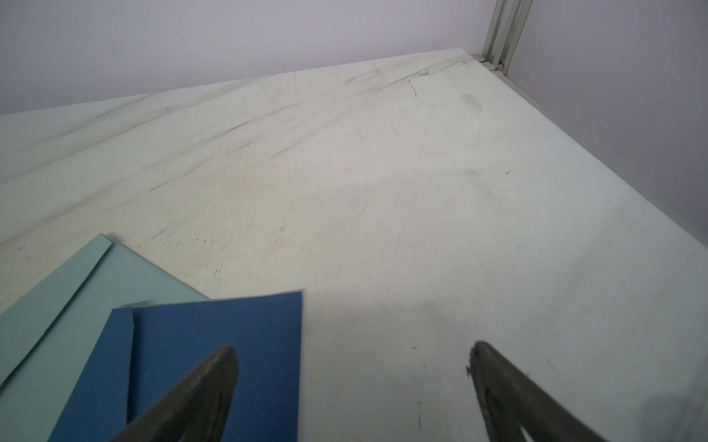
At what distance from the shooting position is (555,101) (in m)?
0.31

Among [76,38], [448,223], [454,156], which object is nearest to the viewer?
[448,223]

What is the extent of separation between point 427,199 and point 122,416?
0.21 m

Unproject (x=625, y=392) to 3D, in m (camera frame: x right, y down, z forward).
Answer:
(0.127, 0.076, 0.114)

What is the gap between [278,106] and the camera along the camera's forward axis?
0.948ft

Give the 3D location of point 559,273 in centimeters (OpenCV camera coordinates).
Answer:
(12.7, 3.3, 15.0)

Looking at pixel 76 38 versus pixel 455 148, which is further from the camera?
pixel 76 38

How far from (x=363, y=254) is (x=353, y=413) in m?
0.08

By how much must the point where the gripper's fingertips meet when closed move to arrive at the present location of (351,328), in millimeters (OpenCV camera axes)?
(0, 7, 42)

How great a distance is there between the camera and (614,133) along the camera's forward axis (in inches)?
9.78

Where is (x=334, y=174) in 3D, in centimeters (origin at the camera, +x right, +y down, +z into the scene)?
(-1.3, -3.3, 21.4)

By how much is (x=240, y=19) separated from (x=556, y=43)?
38.1 cm

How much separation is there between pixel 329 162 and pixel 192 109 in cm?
19.8

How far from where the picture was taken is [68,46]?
295mm

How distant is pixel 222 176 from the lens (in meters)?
0.22

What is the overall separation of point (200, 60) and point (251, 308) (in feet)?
1.10

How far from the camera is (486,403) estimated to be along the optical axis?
85mm

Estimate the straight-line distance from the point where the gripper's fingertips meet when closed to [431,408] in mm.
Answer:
53

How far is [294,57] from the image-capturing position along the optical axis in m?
0.35

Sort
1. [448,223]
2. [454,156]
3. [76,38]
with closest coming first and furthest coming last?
1. [448,223]
2. [454,156]
3. [76,38]

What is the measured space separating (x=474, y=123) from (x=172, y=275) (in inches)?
11.18

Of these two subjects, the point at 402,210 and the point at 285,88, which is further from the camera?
the point at 285,88

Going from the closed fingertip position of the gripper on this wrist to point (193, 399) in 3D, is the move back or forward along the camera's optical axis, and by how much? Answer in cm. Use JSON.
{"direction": "back", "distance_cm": 2.3}

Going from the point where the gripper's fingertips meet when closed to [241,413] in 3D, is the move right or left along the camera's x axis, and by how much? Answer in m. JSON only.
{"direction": "left", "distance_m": 0.051}

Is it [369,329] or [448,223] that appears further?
[448,223]

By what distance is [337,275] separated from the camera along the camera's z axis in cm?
15.7

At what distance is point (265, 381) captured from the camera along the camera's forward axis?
0.402 feet
